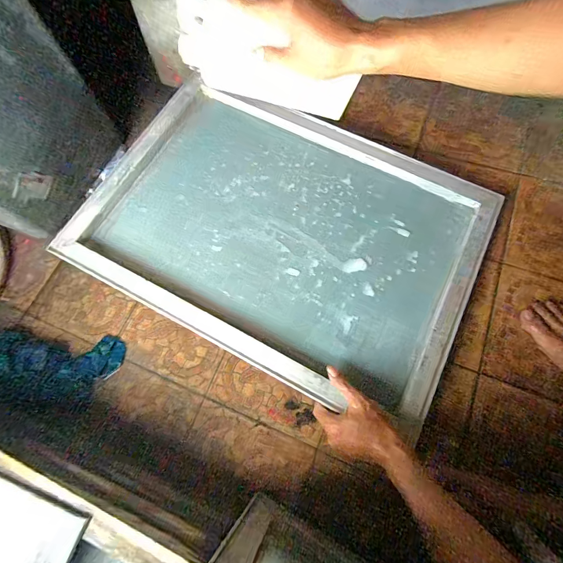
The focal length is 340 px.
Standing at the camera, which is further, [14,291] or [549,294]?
[14,291]

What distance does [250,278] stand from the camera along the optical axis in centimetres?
58.5

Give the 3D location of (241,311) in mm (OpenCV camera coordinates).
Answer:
(-66, 49, 573)

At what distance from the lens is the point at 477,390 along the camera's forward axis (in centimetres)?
51.5

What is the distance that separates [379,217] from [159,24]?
0.644m

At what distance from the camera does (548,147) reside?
60.5cm

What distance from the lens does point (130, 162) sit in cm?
65.8

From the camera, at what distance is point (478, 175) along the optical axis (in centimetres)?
62.9

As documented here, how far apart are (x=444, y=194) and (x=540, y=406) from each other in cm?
37.3

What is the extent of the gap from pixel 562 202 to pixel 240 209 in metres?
0.593

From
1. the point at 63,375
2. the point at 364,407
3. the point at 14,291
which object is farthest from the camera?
the point at 14,291

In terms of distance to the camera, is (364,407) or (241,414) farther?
(241,414)

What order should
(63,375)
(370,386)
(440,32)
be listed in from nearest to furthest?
(440,32)
(370,386)
(63,375)

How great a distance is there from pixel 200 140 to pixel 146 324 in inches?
14.79

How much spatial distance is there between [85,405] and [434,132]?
819 millimetres

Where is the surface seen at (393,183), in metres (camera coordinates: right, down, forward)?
(0.215, -0.190, 0.626)

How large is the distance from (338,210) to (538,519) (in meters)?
0.502

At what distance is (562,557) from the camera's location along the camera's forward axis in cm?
37.3

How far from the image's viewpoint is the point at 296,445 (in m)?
0.529

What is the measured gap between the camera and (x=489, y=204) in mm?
576

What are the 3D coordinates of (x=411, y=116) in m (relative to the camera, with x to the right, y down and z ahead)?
(0.279, -0.355, 0.688)

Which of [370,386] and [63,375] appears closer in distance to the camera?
[370,386]

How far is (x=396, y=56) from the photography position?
311mm
